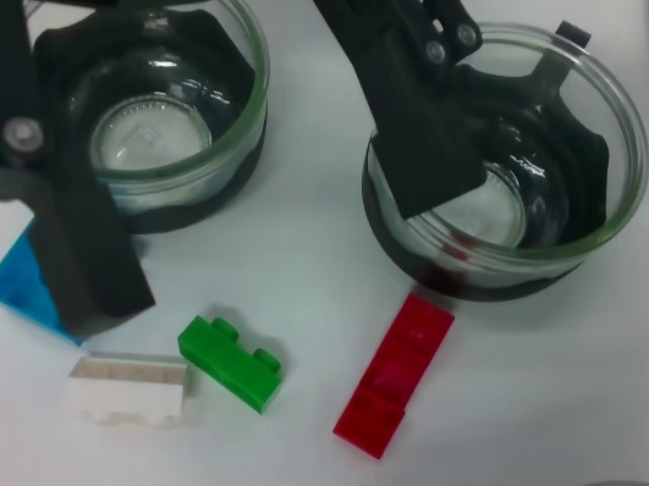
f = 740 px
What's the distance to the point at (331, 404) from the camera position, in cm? 22.2
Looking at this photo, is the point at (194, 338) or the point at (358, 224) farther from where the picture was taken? point at (358, 224)
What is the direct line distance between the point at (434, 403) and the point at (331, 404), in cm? 3.1
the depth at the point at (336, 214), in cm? 24.5
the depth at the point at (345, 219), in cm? 24.5
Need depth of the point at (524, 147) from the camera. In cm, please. 24.4
